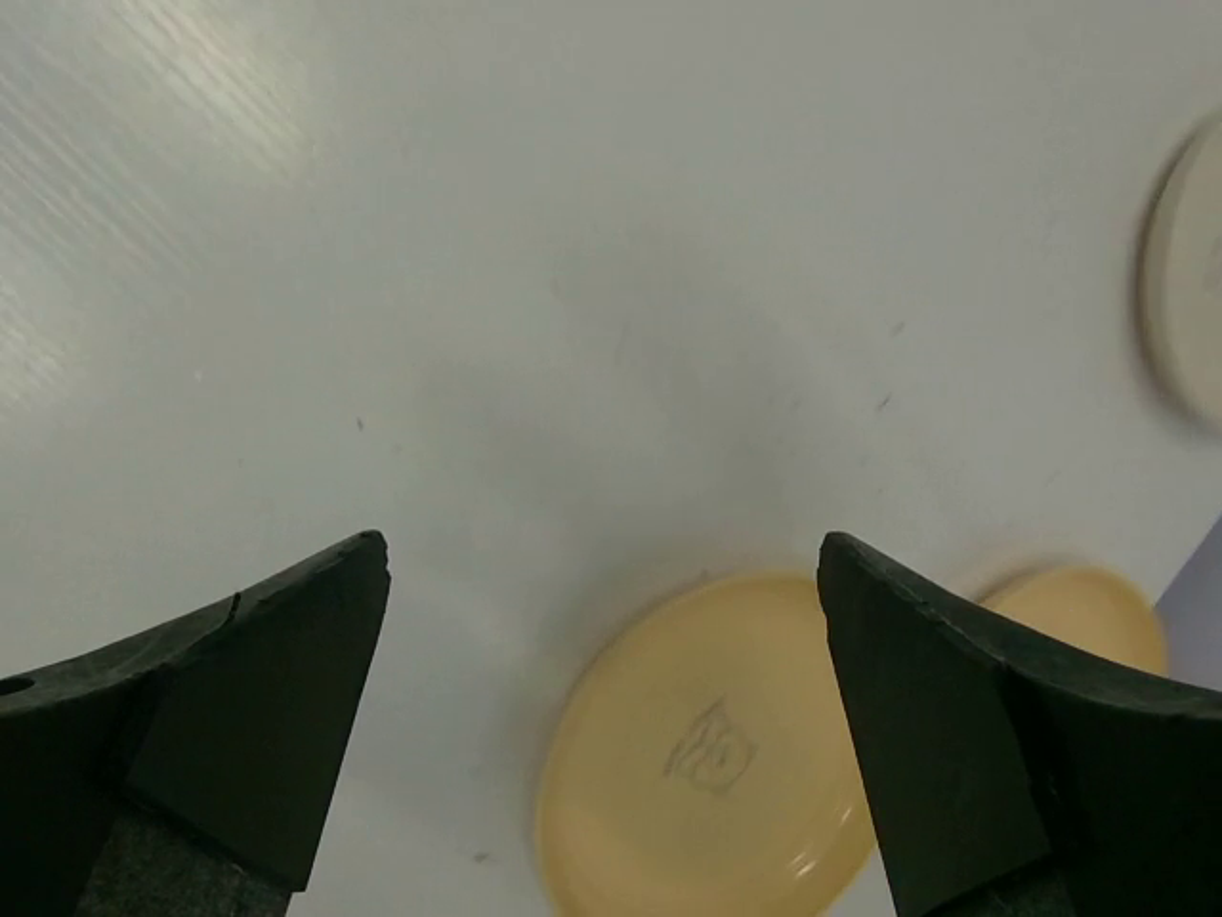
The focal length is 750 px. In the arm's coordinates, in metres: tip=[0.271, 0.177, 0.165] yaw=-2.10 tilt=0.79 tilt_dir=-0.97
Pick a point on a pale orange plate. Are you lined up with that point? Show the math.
Pale orange plate: pixel (707, 746)
Spot straight below the gripper: (460, 439)
Gap right in the image: about 0.113 m
Gap up in the image: about -0.158 m
Image right, in the arm's axes = (cos(yaw), sin(yaw)) = (cos(-2.10), sin(-2.10)) = (-0.505, -0.863)
Image up, in the arm's axes = (-sin(yaw), cos(yaw)) = (0.863, -0.505)
Move = gap right * image right + gap up * image up = 0.113 * (-0.505, -0.863) + (-0.158) * (0.863, -0.505) = (-0.193, -0.018) m
Target = tip + move = (0.271, 0.177) + (-0.193, -0.018) = (0.078, 0.159) m
Length of the move = sqrt((-0.193)^2 + (-0.018)^2) = 0.194 m
Lined up (within 0.02 m)? 0.194 >= 0.02, so no
